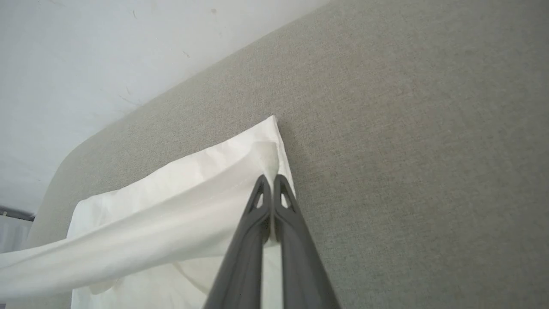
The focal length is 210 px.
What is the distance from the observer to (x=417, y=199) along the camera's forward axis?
156 millimetres

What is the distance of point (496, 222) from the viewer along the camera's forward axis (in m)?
0.131

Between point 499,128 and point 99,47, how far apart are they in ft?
2.343

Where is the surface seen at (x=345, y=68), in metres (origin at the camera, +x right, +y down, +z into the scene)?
(0.085, -0.098, 0.245)

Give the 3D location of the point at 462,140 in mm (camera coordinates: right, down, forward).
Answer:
(147, -9, 159)

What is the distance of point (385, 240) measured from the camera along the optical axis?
15.6cm

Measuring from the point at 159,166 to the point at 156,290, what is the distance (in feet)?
0.519

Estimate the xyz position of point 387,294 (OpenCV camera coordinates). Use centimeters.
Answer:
(8.0, 9.9, 14.3)

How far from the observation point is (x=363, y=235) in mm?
163

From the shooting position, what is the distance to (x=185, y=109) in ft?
1.166

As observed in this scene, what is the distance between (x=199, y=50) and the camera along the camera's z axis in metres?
0.524

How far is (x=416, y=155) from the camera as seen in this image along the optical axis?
0.554ft

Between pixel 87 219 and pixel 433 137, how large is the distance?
427 millimetres

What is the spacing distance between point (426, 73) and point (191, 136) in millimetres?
290

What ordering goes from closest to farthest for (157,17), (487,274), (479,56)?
(487,274), (479,56), (157,17)

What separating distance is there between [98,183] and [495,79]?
1.810ft

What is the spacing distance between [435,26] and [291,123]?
19.2cm

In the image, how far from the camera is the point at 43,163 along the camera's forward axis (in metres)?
0.862

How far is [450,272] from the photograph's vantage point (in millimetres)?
133

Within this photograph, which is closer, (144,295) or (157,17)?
(144,295)

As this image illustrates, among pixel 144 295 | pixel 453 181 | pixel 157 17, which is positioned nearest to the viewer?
pixel 453 181

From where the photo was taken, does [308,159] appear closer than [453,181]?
No
